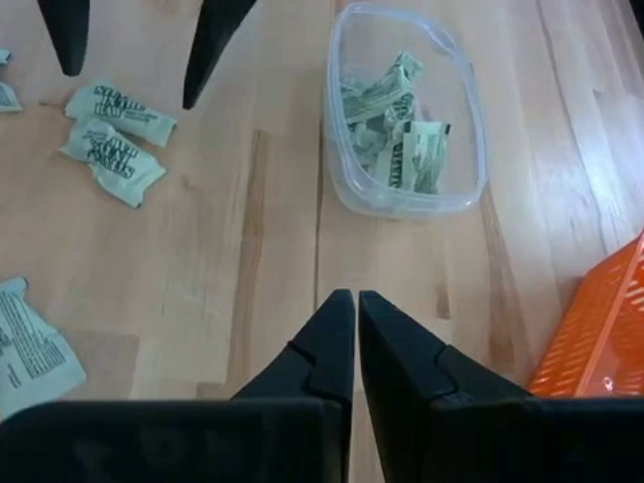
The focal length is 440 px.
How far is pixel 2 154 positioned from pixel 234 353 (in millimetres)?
158

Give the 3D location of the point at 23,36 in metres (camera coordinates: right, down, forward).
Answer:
(-0.174, -0.119, 0.252)

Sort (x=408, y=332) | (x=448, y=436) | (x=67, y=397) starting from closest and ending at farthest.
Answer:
(x=448, y=436) → (x=408, y=332) → (x=67, y=397)

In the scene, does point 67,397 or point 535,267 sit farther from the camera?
point 535,267

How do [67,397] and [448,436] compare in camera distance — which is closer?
[448,436]

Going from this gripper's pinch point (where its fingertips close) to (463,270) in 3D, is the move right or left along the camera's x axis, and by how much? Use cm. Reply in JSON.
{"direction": "right", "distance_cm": 8.0}

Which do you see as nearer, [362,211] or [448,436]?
[448,436]

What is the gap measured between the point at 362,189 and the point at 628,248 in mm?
173

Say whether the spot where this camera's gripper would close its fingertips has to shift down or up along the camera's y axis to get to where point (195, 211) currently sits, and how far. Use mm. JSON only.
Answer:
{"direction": "up", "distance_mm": 35}

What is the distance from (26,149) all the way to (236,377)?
0.534ft

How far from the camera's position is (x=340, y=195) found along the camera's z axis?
27.3 centimetres

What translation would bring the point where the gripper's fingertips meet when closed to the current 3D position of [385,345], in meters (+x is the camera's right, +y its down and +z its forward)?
(0.000, 0.000, -0.034)

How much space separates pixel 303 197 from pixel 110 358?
0.135m

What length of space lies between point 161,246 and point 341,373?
0.616 feet

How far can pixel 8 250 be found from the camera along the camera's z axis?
8.23 inches

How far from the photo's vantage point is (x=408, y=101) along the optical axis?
0.878 ft

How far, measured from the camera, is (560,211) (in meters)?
0.329

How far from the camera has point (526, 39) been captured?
399 millimetres

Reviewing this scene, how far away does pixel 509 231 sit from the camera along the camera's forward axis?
30.6 cm

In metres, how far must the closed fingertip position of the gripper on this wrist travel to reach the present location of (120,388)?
0.148

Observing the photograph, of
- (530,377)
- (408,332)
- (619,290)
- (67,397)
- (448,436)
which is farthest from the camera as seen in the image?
(530,377)

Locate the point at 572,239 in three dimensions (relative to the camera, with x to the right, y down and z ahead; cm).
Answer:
(18.5, -0.2, 32.2)

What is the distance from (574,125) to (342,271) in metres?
0.263

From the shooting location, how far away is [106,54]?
10.41 inches

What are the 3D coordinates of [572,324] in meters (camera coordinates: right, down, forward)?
(0.155, 0.051, 0.270)

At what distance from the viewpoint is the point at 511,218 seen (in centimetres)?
31.2

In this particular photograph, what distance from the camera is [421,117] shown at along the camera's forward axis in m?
0.322
